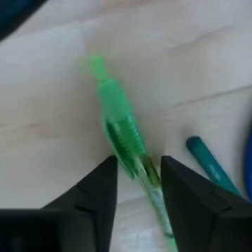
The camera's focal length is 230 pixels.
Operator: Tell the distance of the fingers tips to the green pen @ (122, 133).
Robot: About 2.4 centimeters.
